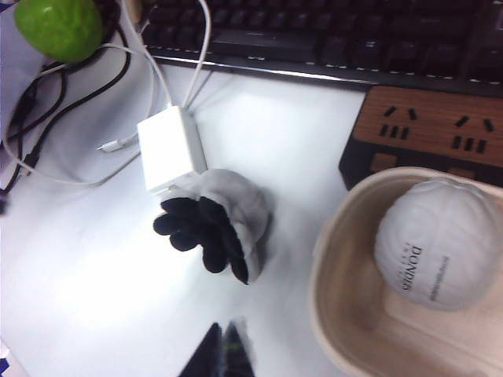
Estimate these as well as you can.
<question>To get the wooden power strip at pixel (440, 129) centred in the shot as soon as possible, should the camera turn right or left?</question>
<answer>Right.</answer>
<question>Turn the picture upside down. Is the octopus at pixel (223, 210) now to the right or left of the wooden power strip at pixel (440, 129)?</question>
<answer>Right.</answer>
